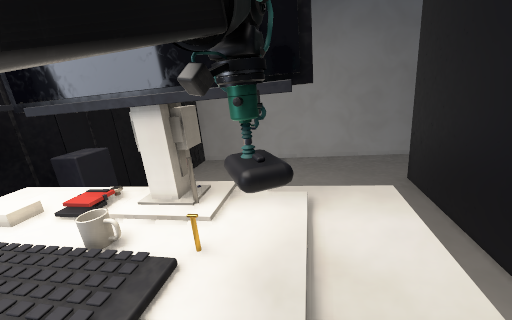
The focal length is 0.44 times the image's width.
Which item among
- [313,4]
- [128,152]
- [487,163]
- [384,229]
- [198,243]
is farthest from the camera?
[313,4]

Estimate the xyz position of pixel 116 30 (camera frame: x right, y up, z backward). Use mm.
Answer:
(-60, 56, -101)

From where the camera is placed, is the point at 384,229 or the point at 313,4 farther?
the point at 313,4

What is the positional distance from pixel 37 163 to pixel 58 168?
0.550 feet

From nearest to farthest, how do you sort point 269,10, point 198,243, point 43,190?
point 269,10 → point 198,243 → point 43,190

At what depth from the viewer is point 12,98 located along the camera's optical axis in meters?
0.757

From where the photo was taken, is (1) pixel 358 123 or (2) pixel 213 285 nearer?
(2) pixel 213 285

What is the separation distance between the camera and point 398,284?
429 mm

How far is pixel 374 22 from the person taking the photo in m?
3.096

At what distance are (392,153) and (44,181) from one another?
3999 millimetres

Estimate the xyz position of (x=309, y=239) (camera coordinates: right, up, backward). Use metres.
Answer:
(0.131, -0.195, -0.579)

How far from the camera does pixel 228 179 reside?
3.178 metres

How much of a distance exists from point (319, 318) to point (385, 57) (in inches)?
143.27

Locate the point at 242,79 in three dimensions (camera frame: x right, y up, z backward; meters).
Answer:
(-0.016, 0.096, -0.281)

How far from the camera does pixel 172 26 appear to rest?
0.447 ft

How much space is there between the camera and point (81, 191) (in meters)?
0.992

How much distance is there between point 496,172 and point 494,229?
34.2cm

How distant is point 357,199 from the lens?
0.751m

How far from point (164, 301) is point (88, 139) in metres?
2.089

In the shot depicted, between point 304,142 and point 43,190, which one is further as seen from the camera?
point 304,142

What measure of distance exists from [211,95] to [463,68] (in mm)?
1922

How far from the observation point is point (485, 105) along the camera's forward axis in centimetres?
144.5

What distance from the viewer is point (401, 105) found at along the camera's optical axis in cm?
331.4
